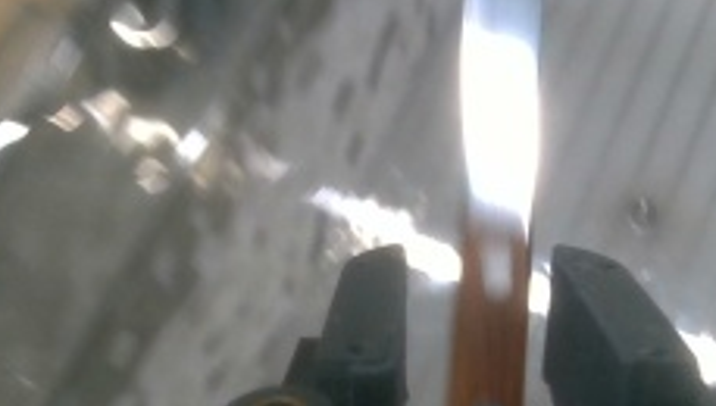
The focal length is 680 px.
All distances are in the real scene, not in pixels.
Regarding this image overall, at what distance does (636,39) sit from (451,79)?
5.4 centimetres

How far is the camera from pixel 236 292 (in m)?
0.191

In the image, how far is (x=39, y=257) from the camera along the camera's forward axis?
20.9 centimetres

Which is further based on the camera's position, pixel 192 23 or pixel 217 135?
pixel 217 135

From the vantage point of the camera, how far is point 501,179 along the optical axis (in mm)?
95

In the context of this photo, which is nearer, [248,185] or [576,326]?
[576,326]

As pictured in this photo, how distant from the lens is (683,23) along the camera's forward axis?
7.57 inches

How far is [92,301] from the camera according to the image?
0.200 meters

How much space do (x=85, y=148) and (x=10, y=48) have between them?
0.164ft

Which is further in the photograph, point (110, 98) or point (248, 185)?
point (110, 98)

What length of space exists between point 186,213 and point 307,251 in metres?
0.036

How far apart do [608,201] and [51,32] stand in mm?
186

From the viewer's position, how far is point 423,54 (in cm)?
19.7

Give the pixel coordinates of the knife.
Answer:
(486, 398)

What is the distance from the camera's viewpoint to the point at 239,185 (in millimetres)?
193

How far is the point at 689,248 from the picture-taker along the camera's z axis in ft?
0.557

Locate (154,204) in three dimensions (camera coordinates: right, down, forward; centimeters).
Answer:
(-5.4, 0.1, 18.8)

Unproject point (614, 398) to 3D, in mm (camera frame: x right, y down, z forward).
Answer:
(29, 22, 74)
